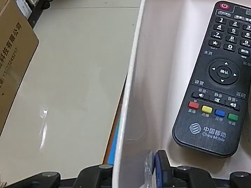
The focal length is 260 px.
<question>How wide does the hand have to open to take the black remote at (219, 81)?</question>
<answer>1.9 in</answer>
